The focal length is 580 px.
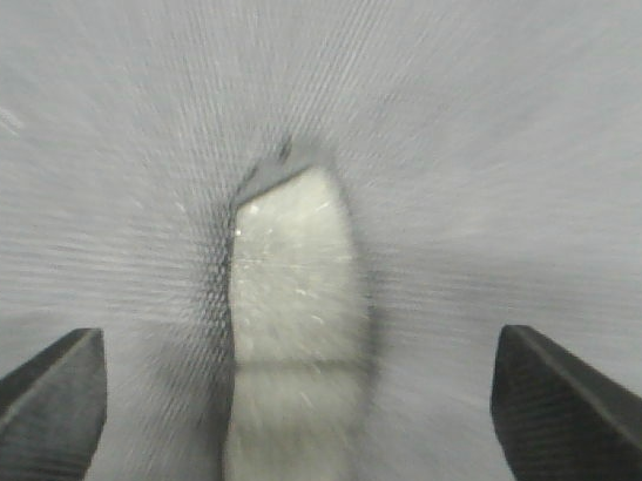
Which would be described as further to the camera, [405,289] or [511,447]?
[405,289]

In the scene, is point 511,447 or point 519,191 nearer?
point 511,447

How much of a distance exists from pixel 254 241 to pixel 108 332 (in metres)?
0.050

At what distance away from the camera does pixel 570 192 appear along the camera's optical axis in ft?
0.582

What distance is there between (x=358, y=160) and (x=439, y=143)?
2.4cm

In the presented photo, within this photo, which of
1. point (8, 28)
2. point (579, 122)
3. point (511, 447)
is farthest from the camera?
point (579, 122)

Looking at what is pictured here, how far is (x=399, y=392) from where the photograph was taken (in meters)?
0.178

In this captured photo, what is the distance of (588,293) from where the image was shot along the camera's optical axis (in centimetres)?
18.3

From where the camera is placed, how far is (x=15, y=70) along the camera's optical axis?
0.504 ft

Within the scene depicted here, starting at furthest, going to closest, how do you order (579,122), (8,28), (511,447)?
1. (579,122)
2. (8,28)
3. (511,447)

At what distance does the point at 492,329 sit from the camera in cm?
18.1

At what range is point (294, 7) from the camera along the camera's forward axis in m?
0.160

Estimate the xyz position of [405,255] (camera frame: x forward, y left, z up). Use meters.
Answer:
(0.174, -0.025, -0.004)

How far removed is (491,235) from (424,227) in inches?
0.81

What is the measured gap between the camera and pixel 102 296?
16.6cm

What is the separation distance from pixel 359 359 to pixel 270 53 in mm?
94

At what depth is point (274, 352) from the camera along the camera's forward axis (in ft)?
0.570

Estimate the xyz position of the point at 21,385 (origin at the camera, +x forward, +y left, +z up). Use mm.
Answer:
(91, 47, -23)

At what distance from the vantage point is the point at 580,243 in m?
0.180

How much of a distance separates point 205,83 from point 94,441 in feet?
0.316

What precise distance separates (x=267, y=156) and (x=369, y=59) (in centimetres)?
4.0

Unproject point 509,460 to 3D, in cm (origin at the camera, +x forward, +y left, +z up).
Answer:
(11.4, -3.6, -4.2)
